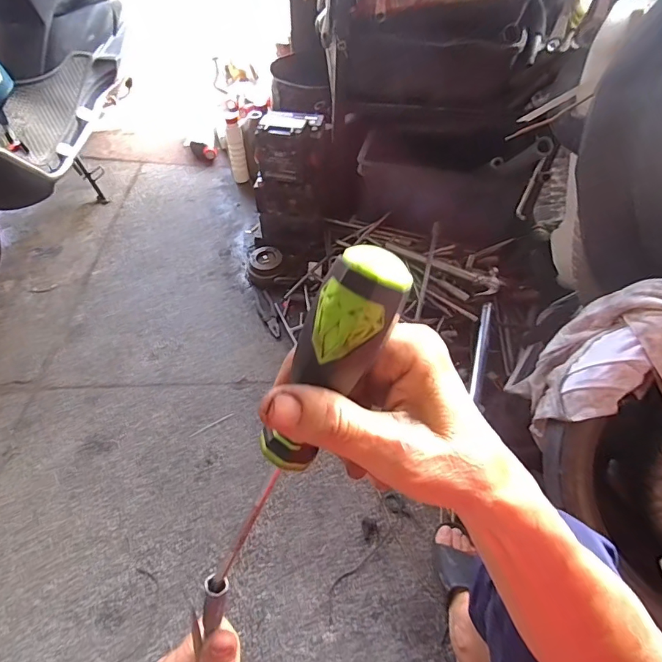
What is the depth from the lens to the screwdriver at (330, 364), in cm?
19.5
